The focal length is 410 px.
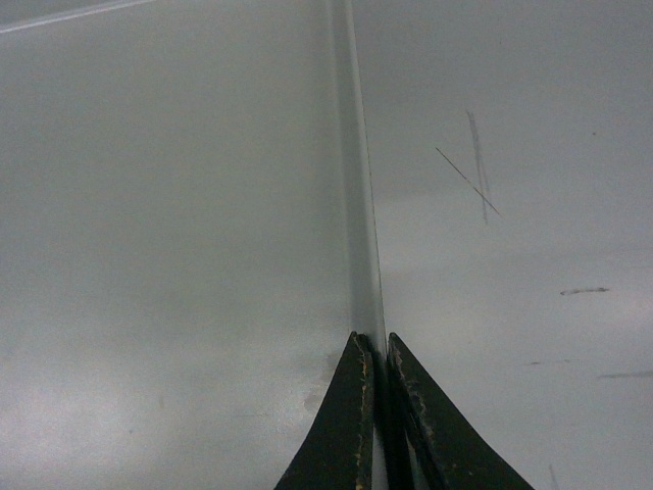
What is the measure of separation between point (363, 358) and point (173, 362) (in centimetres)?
5.3

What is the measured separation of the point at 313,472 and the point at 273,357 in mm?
53

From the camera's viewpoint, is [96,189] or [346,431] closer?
[346,431]

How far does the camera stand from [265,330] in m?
0.112

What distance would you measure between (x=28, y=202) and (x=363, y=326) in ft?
0.429

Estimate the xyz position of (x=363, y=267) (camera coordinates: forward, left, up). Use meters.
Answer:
(0.127, -0.009, -0.005)

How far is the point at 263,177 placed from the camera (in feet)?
0.426

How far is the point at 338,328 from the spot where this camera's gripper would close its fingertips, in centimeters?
1.8

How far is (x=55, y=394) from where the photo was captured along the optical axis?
115 millimetres

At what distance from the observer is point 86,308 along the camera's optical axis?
0.395 feet

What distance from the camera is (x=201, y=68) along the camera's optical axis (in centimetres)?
15.1

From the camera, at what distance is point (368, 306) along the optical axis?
0.126m

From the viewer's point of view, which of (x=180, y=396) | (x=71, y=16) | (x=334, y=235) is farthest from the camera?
(x=71, y=16)

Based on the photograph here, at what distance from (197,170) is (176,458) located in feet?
0.289

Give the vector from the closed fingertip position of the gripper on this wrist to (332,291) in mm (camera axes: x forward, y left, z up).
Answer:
(17, 10, 12)

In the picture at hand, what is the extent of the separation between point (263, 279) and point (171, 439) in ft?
0.162

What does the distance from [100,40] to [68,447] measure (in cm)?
15.2

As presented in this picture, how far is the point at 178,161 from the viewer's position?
14.0 centimetres

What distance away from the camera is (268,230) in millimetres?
121

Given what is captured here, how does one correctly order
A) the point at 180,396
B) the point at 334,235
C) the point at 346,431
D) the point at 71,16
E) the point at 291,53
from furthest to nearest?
the point at 71,16 > the point at 291,53 > the point at 334,235 > the point at 180,396 > the point at 346,431

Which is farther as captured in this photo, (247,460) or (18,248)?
(18,248)

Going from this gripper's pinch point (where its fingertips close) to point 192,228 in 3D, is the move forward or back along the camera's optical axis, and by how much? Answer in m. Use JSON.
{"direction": "forward", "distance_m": 0.027}

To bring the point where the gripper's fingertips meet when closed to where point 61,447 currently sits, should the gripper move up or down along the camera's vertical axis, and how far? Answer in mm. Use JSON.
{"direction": "down", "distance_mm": 34}

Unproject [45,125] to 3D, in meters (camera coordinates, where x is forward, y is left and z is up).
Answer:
(0.156, 0.111, 0.049)

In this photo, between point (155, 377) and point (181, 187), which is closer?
point (155, 377)

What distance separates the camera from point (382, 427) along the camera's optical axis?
0.089m

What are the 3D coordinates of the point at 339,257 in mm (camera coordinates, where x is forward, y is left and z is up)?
(122, -1, -2)
